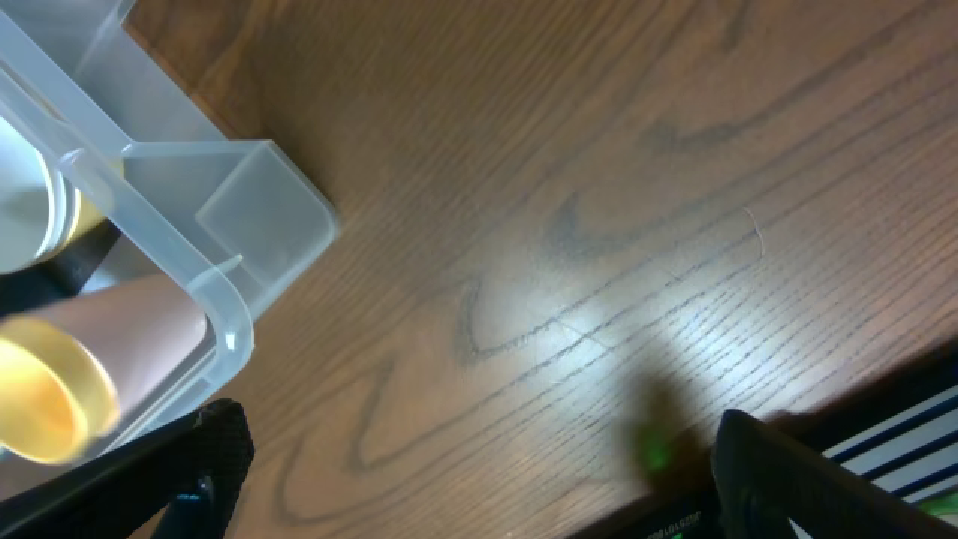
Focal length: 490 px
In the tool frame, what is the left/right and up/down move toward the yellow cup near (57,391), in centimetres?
left by 19.5 cm, down by 7.4 cm
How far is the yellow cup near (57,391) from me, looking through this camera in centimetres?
22.4 cm
